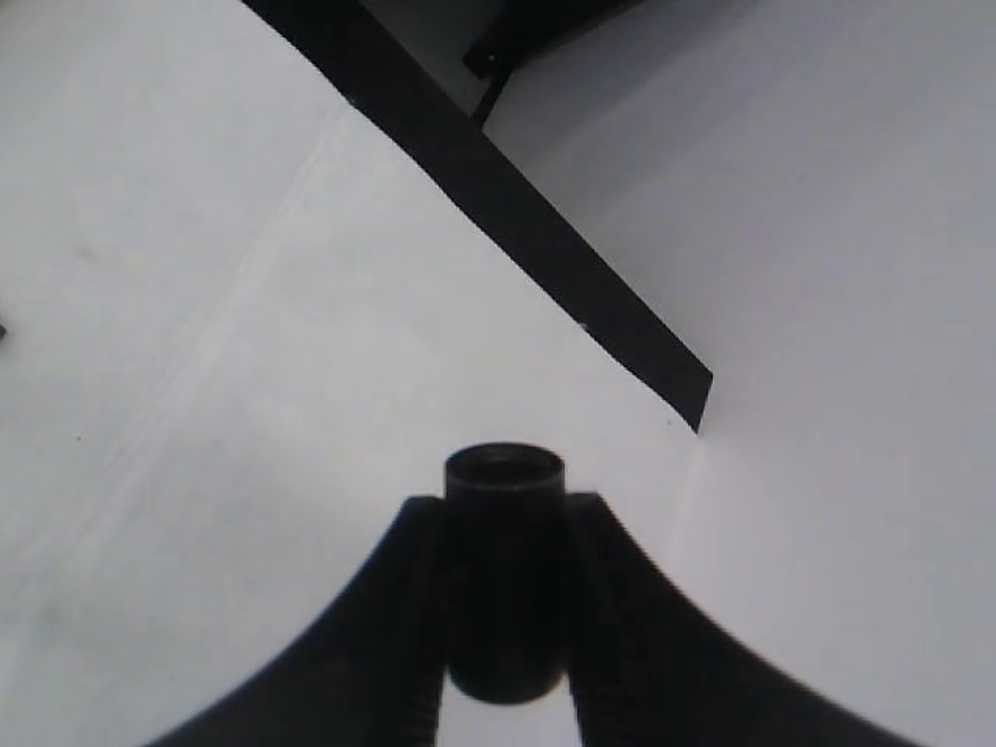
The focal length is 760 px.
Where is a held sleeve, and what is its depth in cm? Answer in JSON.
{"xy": [503, 592], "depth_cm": 11.0}
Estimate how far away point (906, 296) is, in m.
0.57
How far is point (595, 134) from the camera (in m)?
1.09
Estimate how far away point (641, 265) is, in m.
0.83
